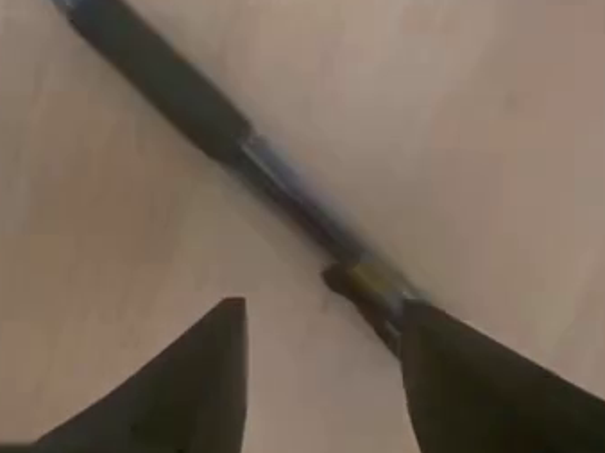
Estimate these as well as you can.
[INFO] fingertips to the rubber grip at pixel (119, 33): 7.1 centimeters.
